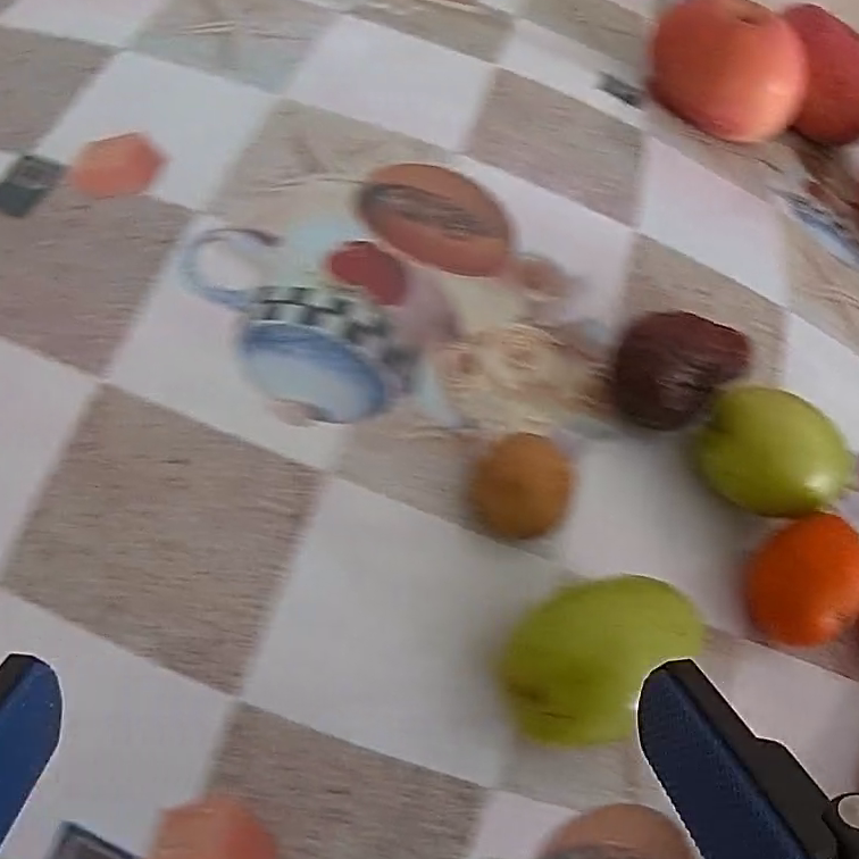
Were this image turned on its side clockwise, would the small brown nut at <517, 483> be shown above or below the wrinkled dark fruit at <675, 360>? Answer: above
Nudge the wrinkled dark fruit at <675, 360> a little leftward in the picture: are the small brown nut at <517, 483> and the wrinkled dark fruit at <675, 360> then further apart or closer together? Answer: closer together
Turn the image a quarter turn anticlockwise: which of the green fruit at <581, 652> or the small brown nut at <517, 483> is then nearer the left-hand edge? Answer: the small brown nut
